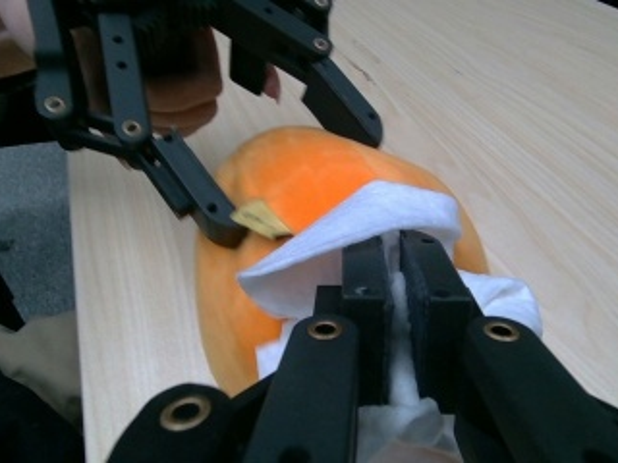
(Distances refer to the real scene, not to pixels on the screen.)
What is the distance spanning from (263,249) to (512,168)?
0.24m

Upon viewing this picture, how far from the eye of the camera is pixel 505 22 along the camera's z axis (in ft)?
1.49

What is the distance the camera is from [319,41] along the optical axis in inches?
6.52

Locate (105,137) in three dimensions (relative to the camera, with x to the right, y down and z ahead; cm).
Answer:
(-6.3, -2.9, 13.7)

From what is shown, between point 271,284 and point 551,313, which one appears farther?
point 551,313

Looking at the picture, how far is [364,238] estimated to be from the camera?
0.10 m

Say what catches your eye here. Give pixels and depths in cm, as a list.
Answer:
- folded white wipe (371, 215): 10.0 cm

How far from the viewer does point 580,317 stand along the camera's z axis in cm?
20.8

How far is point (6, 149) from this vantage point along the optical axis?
156.4 cm

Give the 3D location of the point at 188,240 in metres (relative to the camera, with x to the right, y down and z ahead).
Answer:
(-0.075, 0.005, 0.270)

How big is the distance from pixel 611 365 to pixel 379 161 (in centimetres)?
16.1

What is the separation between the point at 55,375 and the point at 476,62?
17.13 inches

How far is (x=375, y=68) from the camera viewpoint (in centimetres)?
40.2

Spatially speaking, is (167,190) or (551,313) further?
(551,313)

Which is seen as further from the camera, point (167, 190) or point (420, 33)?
point (420, 33)

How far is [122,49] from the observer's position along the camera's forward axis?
0.15 m

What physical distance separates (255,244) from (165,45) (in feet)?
0.36

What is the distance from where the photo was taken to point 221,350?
12.4 cm
